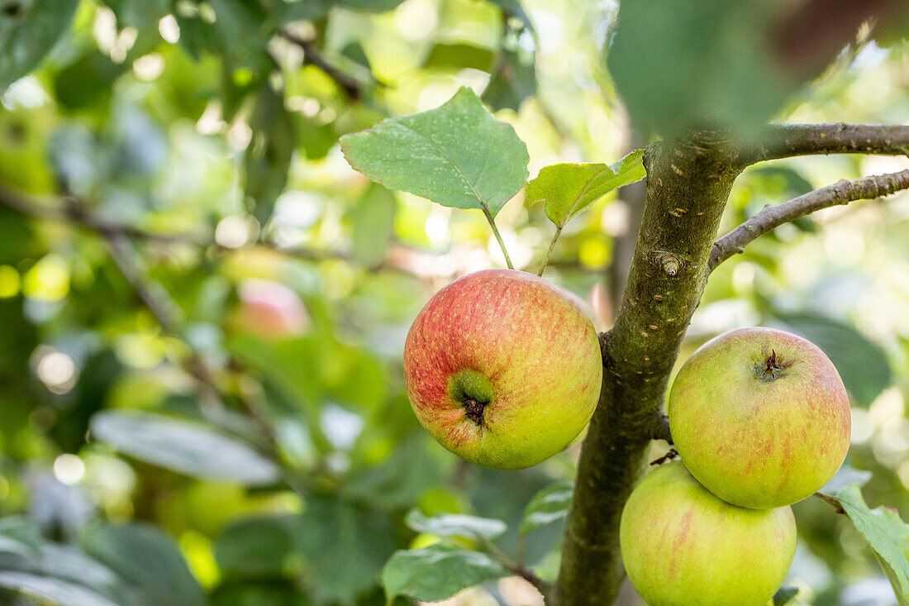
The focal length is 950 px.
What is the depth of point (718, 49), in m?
0.197
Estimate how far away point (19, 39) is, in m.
0.433
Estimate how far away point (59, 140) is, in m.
0.722
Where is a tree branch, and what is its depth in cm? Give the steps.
Position in the image: (643, 355)
Edges: (573, 603), (705, 133)
Apparent size = sqrt((705 - 573)**2 + (603 - 133)**2) = 488 px
Physical size ~ 16.6 cm
Depth = focal length * physical size / apparent size = 950 * 16.6 / 488 = 32.3 cm
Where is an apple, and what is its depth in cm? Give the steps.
Position in the image: (503, 368)
Edges: (429, 300), (576, 435)
Apparent size = sqrt((576 - 429)**2 + (435 - 300)**2) = 200 px
Physical size ~ 6.7 cm
Depth = focal length * physical size / apparent size = 950 * 6.7 / 200 = 31.8 cm
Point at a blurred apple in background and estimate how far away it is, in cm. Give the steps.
Position in the image: (269, 310)
Edges: (237, 295), (309, 323)
Apparent size = sqrt((309 - 237)**2 + (323 - 295)**2) = 77 px
Physical size ~ 6.2 cm
Depth = focal length * physical size / apparent size = 950 * 6.2 / 77 = 76.5 cm
